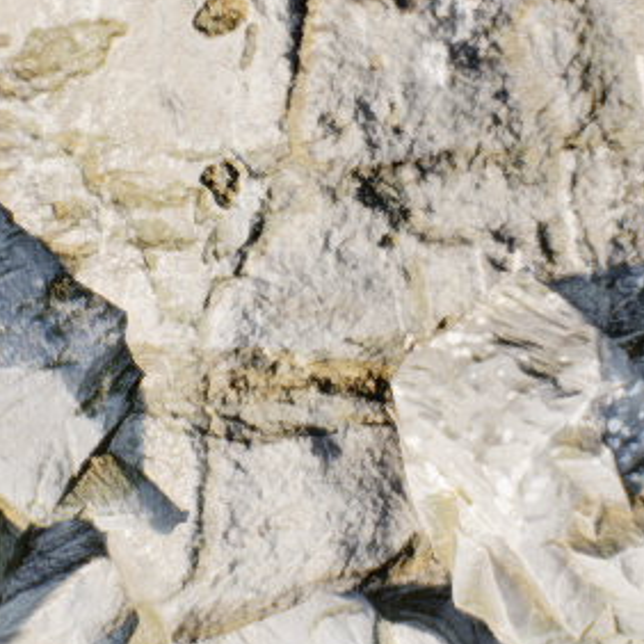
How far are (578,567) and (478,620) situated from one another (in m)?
2.08

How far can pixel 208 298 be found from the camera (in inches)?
276

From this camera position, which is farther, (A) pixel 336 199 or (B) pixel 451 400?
(B) pixel 451 400

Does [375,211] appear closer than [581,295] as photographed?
Yes

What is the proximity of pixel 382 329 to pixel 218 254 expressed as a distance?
6.17 feet

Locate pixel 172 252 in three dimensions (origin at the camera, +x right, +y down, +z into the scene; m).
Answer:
(-1.45, -0.69, 6.88)

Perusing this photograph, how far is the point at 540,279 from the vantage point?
763 cm

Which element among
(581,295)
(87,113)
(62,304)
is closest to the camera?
(87,113)

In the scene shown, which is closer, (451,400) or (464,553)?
(451,400)

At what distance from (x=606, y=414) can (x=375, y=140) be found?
315cm

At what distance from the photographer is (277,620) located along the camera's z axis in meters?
9.06

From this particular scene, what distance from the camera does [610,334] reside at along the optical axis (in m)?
8.39

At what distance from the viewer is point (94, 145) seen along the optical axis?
6536 millimetres

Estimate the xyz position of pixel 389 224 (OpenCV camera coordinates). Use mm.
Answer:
(615, -978, 7147)

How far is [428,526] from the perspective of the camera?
858 centimetres

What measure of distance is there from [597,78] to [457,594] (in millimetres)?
5688

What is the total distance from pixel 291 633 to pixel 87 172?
5707 mm

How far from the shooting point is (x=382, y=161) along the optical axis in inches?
270

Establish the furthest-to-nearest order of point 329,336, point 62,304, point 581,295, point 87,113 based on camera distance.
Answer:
point 581,295 → point 329,336 → point 62,304 → point 87,113

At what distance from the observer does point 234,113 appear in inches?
247

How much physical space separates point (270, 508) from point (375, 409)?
1.52 meters

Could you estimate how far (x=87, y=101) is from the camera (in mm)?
6371

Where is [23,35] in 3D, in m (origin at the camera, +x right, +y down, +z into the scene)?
(-2.79, -2.67, 6.17)
